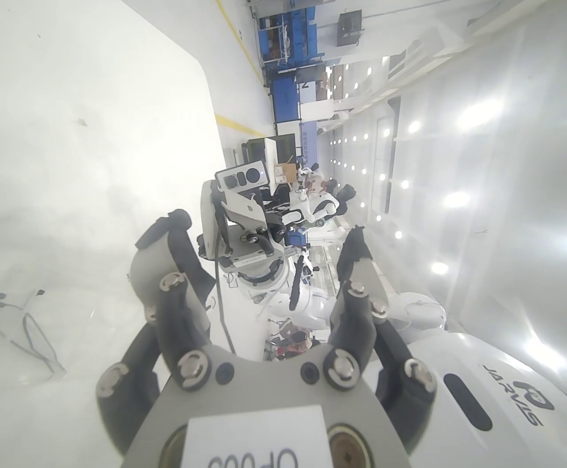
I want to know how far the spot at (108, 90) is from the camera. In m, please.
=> 0.290 m
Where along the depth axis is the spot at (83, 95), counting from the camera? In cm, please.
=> 25.4 cm
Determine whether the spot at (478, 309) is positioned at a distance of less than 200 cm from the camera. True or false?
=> False
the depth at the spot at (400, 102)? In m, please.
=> 4.873 m
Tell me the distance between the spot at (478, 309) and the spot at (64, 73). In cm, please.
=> 545.7 cm
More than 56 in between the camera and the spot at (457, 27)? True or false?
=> True
